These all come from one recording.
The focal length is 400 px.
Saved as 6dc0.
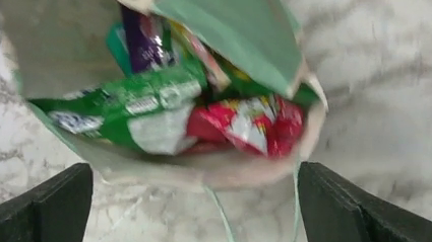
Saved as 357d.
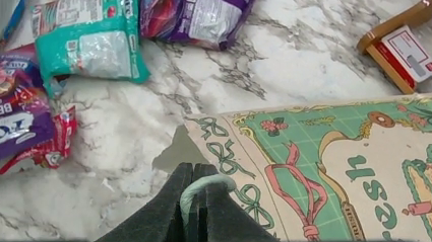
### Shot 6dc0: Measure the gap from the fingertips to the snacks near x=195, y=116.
About 14.4 cm.

